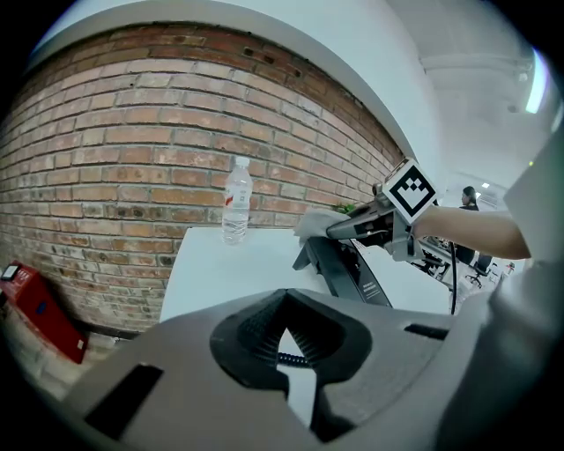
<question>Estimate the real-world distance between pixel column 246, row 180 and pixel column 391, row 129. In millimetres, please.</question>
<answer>915 mm</answer>
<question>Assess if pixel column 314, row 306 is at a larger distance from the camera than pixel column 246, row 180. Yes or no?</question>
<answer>no</answer>
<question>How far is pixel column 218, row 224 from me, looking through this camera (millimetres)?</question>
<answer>431 mm</answer>
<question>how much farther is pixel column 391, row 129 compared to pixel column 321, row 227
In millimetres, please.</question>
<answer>303 mm</answer>
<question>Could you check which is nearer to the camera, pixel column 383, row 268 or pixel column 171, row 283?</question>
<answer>pixel column 171, row 283</answer>
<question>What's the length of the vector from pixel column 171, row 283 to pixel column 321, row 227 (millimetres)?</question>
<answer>298 mm</answer>
